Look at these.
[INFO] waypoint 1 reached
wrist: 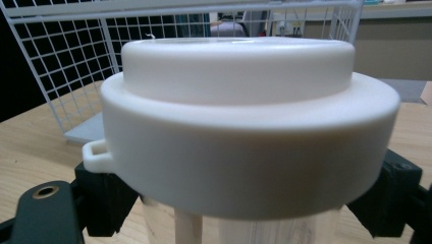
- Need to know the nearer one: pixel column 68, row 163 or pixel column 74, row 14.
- pixel column 74, row 14
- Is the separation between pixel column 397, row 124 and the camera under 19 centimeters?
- no
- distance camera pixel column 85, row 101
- 54 centimeters
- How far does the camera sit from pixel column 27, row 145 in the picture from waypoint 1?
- 38 centimeters
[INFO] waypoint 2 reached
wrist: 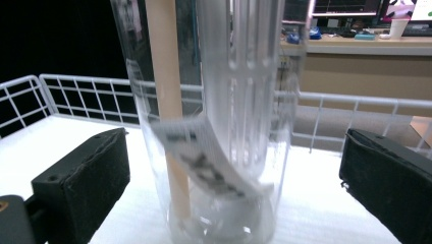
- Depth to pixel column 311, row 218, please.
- 14 centimeters
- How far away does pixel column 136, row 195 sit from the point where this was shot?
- 16 centimeters
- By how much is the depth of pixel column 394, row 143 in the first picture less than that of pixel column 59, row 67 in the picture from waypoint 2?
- 81 centimeters
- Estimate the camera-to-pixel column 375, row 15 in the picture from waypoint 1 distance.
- 127 centimeters
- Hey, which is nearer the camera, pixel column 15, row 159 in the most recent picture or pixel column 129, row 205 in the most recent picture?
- pixel column 129, row 205 in the most recent picture
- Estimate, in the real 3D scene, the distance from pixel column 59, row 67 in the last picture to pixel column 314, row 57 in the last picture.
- 144 centimeters
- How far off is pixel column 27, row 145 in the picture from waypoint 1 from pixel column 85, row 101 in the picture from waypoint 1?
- 18 centimeters
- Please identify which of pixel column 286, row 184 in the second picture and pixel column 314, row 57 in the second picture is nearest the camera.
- pixel column 286, row 184 in the second picture
